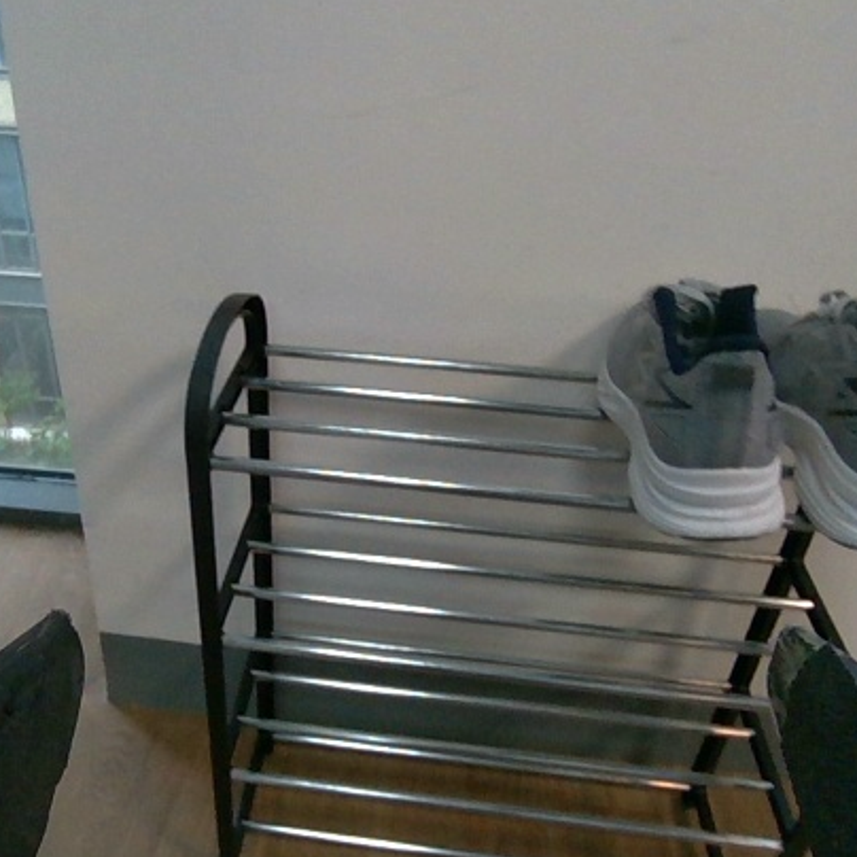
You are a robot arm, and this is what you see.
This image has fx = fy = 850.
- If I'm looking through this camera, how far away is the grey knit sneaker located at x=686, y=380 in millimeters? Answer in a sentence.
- It's about 457 mm away.
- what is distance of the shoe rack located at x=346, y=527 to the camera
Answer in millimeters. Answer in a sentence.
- It's 726 mm away.
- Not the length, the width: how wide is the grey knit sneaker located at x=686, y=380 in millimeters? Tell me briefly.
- Somewhere near 94 mm.
